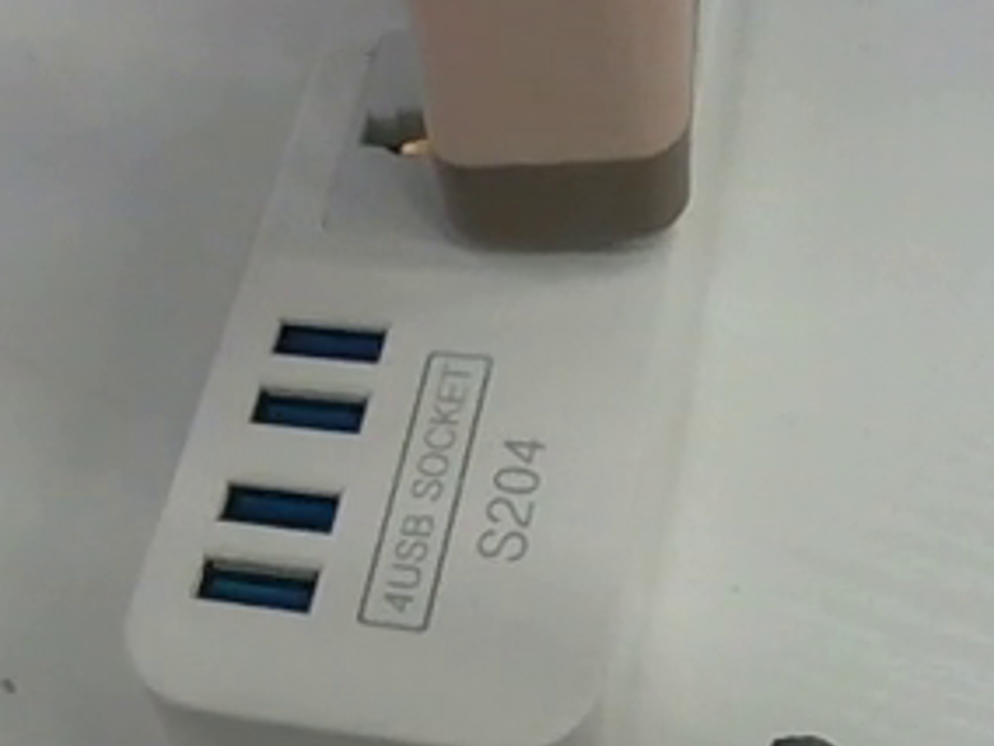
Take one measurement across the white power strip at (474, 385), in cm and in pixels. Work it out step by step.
True size: about 5.0 cm
Edges: (229, 330), (676, 431)
Apparent size = sqrt((676 - 229)^2 + (431 - 330)^2) = 458 px
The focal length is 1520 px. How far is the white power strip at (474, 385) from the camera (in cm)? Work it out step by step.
Distance from the camera = focal length * true size / apparent size = 1520 * 5.0 / 458 = 16.6 cm
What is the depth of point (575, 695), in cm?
14.4
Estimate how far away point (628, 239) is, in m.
0.168
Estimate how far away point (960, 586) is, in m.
0.181
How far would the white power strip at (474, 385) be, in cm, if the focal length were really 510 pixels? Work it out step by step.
Distance from the camera = focal length * true size / apparent size = 510 * 5.0 / 458 = 5.6 cm
